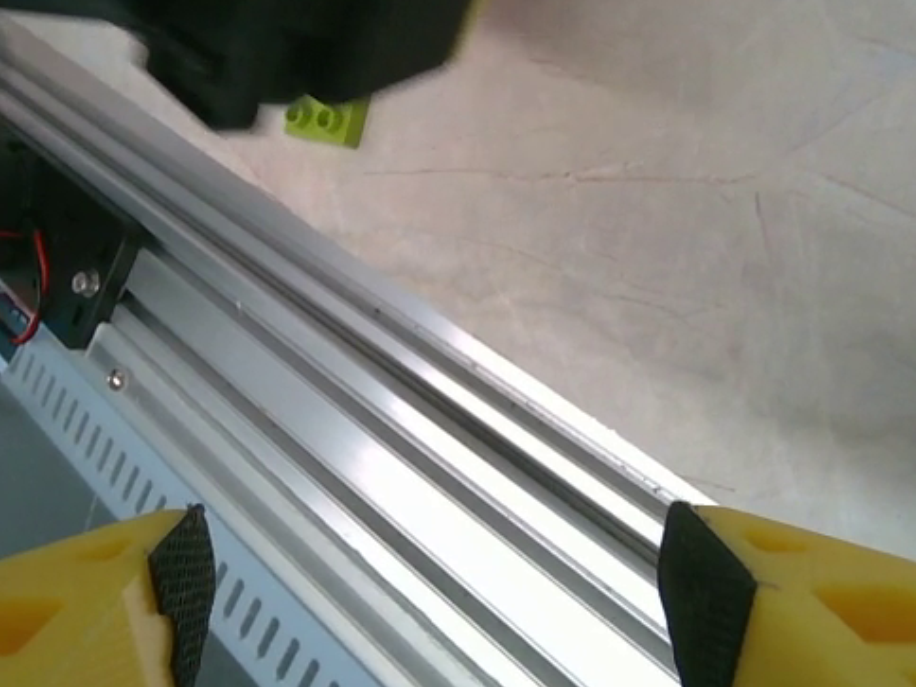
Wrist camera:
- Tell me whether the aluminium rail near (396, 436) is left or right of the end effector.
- From what I can see, left.
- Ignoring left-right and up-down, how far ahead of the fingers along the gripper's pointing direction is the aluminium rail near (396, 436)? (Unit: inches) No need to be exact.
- 6 inches.
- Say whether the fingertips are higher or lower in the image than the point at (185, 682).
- In the image, the fingertips appear higher than the point at (185, 682).
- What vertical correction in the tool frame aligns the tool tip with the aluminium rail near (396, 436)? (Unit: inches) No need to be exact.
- It's 4 inches down in the gripper's frame.
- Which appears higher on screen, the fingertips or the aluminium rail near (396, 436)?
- The aluminium rail near (396, 436) is higher in the camera image.
